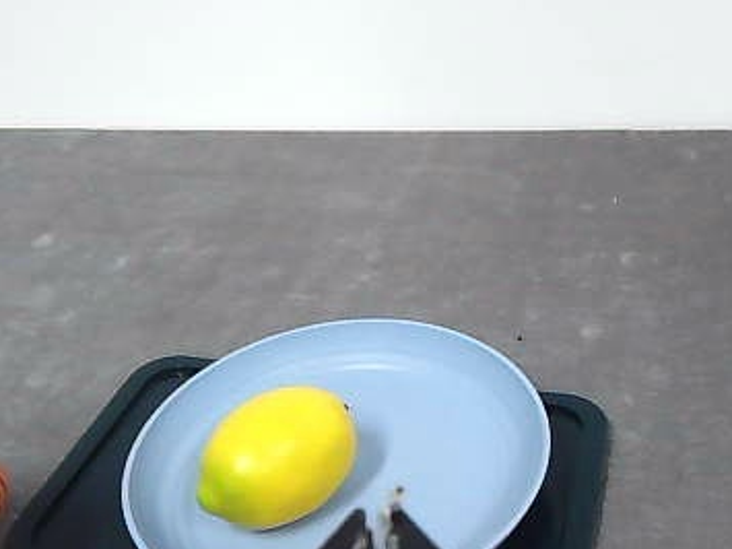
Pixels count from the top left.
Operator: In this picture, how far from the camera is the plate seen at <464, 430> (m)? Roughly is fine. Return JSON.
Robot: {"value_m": 0.45}
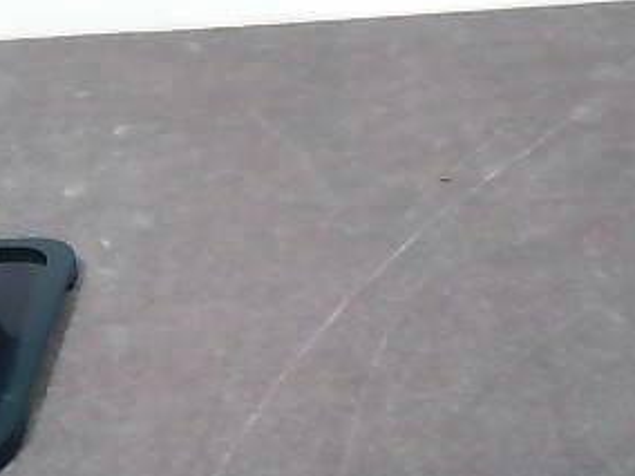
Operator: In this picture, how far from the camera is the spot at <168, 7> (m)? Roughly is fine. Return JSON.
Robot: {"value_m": 0.76}
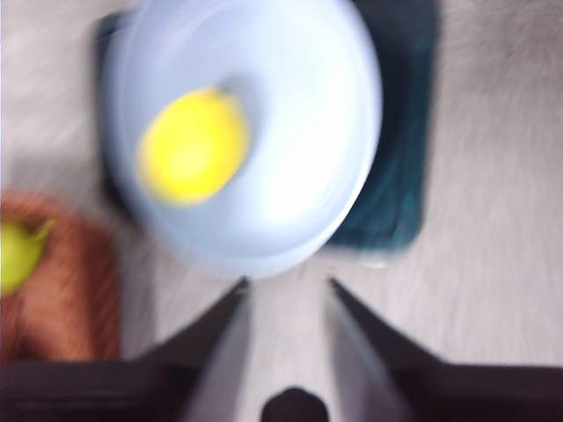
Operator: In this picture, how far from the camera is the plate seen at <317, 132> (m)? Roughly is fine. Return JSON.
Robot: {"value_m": 0.24}
